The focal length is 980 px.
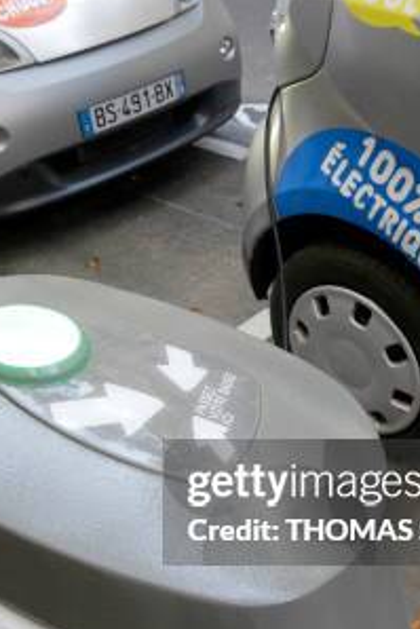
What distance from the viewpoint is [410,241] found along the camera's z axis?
211 centimetres

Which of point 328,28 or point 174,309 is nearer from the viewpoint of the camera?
point 174,309

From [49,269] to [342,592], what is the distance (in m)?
3.15

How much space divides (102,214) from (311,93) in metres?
2.10

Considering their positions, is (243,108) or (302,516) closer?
(302,516)

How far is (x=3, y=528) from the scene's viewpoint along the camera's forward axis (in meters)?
0.76

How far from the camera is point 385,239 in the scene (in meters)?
2.18

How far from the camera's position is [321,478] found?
804 millimetres

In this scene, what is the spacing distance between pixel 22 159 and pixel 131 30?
71cm

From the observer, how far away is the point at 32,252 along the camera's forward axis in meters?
3.95

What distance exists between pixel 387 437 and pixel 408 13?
1037mm

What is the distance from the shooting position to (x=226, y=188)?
432 centimetres

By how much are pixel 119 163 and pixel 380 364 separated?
190 centimetres

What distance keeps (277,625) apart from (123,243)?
3.28 meters

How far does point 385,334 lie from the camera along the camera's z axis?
231 centimetres

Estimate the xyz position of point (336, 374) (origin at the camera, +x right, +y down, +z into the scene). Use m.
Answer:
(0.32, 0.15, 2.47)

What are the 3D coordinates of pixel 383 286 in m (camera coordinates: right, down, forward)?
(0.40, -0.07, 2.24)

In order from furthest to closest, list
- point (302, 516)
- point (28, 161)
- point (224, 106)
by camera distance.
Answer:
point (224, 106)
point (28, 161)
point (302, 516)

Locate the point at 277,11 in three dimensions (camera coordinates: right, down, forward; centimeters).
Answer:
(16, -74, 237)

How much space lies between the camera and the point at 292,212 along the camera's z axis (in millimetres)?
2379

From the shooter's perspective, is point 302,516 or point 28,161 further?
point 28,161

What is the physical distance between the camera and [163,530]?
0.74 m

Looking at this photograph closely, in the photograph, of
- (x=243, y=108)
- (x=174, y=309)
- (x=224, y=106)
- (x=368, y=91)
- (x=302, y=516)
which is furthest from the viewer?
(x=243, y=108)
